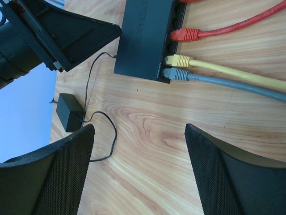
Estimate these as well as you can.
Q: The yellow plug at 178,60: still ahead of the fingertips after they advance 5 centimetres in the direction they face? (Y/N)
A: Y.
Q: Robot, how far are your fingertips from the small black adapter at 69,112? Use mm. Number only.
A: 289
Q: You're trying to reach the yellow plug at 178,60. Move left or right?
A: right
